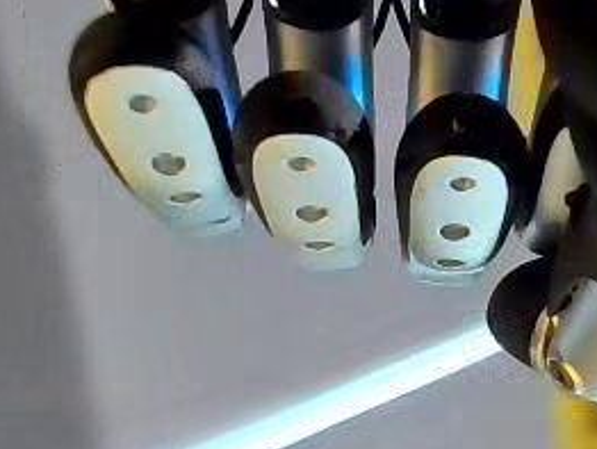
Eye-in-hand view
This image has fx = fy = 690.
Question: Looking at this photo, what's the depth of pixel (167, 160)?
(A) 111 millimetres
(B) 155 millimetres
Answer: A

Question: Looking at this photo, what's the depth of pixel (140, 158)?
(A) 58 millimetres
(B) 111 millimetres
Answer: B

Question: Looking at this photo, what's the depth of pixel (320, 80)?
(A) 236 millimetres
(B) 51 millimetres
(C) 24 millimetres
(D) 110 millimetres
Answer: D

Question: Looking at this photo, what's the depth of pixel (281, 181)?
(A) 303 millimetres
(B) 114 millimetres
(C) 495 millimetres
(D) 186 millimetres
Answer: B

